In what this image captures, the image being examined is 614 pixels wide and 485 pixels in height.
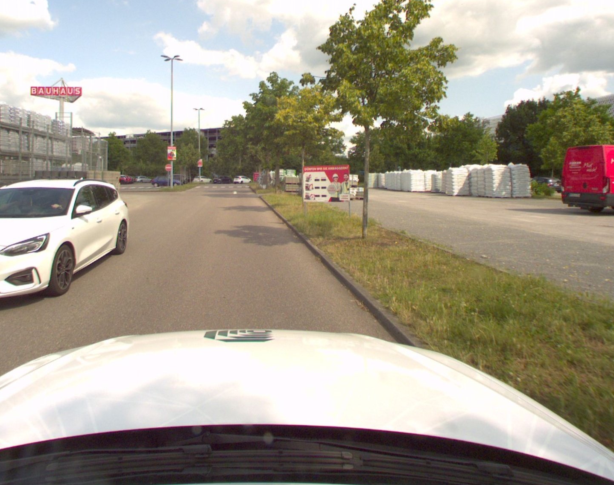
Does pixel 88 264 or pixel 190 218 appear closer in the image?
pixel 88 264

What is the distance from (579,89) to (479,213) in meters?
63.0

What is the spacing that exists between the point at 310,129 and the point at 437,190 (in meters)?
24.5

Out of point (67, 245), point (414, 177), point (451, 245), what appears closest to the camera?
point (67, 245)

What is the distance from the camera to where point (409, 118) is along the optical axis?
7.65 m

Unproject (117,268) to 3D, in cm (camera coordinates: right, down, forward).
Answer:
(-308, 45, 646)

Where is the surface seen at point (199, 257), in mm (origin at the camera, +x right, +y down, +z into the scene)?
(-1989, 291, 7536)

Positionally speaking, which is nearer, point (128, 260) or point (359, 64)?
point (128, 260)

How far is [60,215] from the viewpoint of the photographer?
5360 millimetres

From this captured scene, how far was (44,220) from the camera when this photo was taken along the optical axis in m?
5.15

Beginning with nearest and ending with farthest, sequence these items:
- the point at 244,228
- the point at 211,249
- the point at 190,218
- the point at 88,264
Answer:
the point at 88,264, the point at 211,249, the point at 244,228, the point at 190,218

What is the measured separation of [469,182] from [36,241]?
30693 millimetres

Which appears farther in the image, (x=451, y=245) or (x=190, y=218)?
(x=190, y=218)

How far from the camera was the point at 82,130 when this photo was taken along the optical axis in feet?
79.6

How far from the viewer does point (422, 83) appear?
7265mm

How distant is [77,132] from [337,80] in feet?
88.1

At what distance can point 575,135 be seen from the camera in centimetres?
2574

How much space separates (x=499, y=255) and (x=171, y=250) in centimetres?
592

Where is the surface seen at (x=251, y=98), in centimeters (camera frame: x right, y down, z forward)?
(-350, -896, 2526)

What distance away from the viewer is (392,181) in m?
42.8

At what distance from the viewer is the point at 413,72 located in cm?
796

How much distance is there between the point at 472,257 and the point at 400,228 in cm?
438

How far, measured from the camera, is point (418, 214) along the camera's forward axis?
15757mm
